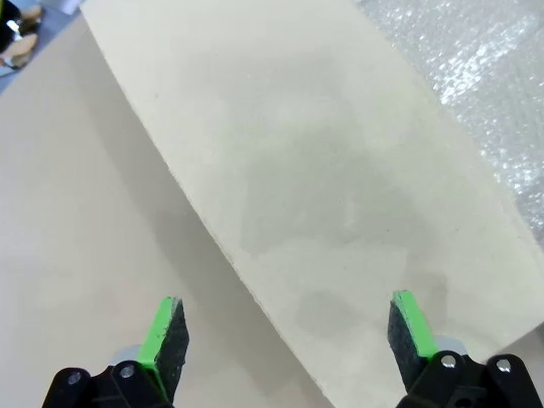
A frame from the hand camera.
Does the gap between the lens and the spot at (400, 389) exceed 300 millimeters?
Nope.
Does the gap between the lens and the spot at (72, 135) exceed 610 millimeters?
Nope.
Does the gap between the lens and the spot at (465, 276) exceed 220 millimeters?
Nope.
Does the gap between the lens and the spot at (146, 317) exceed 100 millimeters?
Yep.
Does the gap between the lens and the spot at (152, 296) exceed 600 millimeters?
Nope.
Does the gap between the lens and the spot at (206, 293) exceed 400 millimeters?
Nope.
